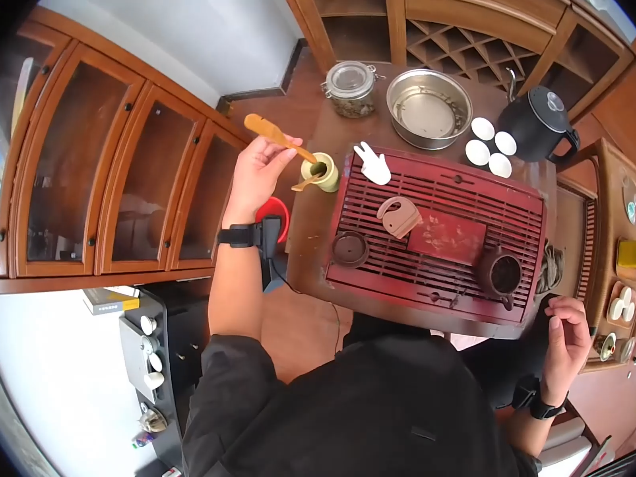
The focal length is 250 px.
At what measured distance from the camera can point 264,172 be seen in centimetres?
34.8

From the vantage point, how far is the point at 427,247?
396mm

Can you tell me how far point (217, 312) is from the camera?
353 mm

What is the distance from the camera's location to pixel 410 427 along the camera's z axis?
0.200 m

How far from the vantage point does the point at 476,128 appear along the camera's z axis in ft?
1.258

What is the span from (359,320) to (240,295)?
1.212 ft

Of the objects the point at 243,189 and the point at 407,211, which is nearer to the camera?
the point at 243,189

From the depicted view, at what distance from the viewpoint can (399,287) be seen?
1.338ft

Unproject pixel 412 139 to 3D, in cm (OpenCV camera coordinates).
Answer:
(19.7, -21.1, 45.8)

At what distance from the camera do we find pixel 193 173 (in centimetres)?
95.1

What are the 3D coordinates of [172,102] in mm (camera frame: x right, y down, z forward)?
(-579, -539, 734)

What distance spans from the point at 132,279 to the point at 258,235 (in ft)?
2.819

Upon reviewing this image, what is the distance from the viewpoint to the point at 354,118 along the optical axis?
1.658 ft

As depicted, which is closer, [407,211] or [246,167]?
[246,167]

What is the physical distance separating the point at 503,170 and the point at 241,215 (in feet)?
1.587

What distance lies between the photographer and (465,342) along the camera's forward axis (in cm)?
91.8

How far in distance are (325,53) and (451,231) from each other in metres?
1.050

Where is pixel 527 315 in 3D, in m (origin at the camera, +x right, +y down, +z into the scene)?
(0.407, 0.148, 0.330)

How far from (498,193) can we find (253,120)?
0.430 m

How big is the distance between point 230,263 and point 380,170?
0.966 ft
